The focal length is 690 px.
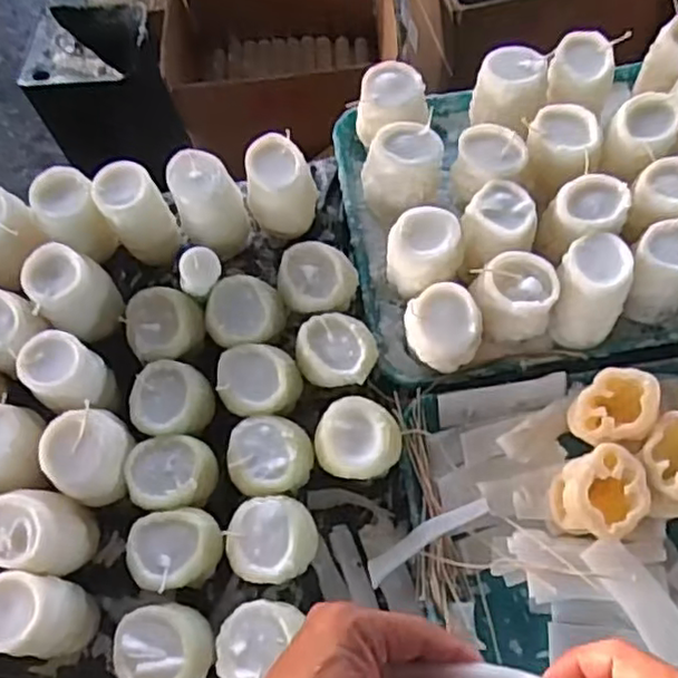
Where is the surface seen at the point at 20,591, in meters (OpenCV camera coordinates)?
(-0.242, 0.192, 0.528)

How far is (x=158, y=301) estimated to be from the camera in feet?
2.218

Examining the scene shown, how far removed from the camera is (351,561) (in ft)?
2.039

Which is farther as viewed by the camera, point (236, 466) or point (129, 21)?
point (129, 21)

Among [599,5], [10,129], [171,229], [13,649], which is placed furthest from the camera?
[10,129]

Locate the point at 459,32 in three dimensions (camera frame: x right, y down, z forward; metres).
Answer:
(0.206, -0.522, 1.183)

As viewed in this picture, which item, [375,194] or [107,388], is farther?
[375,194]

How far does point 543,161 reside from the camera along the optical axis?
0.694 m

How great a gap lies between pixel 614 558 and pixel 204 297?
1.435 feet

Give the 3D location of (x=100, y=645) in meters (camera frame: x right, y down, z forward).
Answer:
(-0.211, 0.271, 0.613)

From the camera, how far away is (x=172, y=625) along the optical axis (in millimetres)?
555

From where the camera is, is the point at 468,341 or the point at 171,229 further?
the point at 171,229

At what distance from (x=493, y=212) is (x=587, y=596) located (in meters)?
0.350

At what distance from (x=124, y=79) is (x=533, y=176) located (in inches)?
37.27

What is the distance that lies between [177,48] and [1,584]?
91.9 cm

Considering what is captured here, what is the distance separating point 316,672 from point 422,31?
1.321 metres

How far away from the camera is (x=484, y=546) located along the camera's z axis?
0.613 metres

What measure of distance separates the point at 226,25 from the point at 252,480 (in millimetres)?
916

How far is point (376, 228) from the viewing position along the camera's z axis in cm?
75.6

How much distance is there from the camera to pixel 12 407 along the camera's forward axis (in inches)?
23.96

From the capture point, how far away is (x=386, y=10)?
46.89 inches

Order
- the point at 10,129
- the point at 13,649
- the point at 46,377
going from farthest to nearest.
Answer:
the point at 10,129 > the point at 46,377 > the point at 13,649

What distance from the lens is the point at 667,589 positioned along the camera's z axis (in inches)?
22.96
